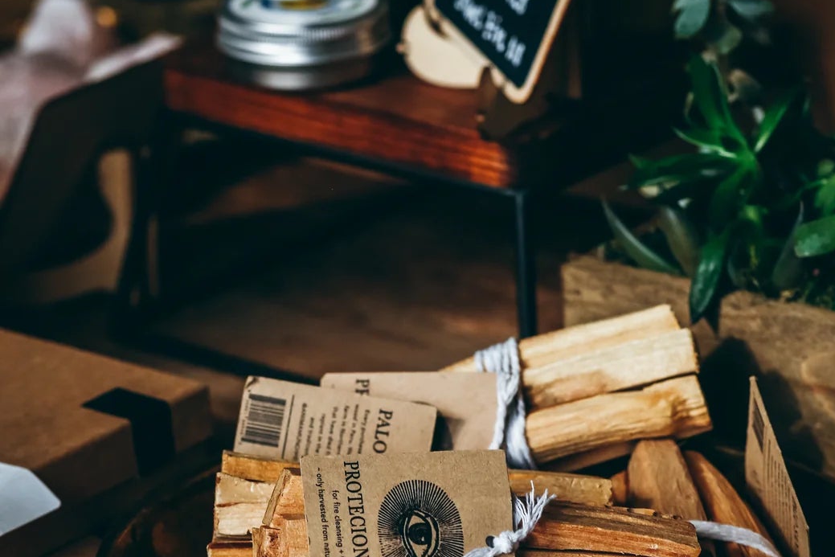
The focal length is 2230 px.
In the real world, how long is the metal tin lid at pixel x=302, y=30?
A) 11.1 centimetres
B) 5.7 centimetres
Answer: B
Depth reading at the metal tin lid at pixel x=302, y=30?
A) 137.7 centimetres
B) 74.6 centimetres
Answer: B
